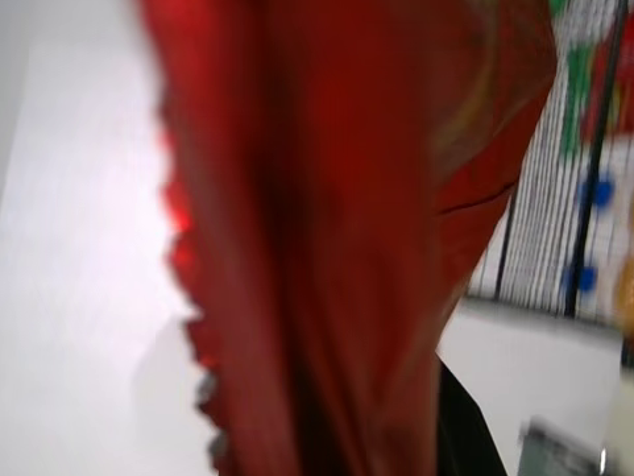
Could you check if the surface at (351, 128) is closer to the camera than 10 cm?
yes

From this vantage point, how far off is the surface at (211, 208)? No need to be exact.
6 cm

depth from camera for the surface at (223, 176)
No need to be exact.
6 cm

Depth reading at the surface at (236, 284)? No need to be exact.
6 cm

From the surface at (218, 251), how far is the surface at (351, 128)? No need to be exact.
2 cm

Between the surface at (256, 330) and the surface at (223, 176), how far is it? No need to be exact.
2 cm

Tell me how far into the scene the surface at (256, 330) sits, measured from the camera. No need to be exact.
6 cm

